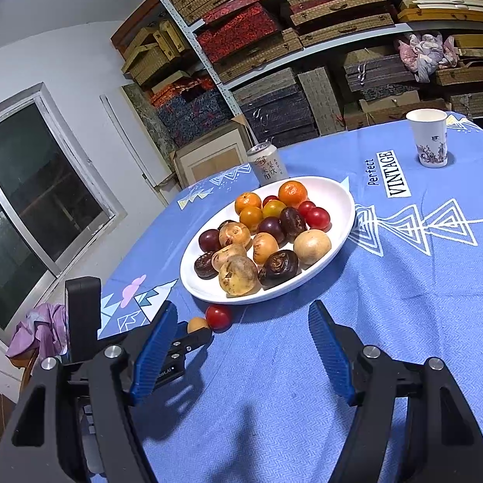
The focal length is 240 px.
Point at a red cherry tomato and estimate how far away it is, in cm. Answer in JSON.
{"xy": [316, 218], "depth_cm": 29.2}
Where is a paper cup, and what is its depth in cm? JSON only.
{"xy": [429, 127], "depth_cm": 24.2}
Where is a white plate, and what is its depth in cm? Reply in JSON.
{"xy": [327, 194], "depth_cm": 33.8}
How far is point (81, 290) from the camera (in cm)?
15.1
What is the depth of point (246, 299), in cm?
23.1
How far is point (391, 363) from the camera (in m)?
0.066
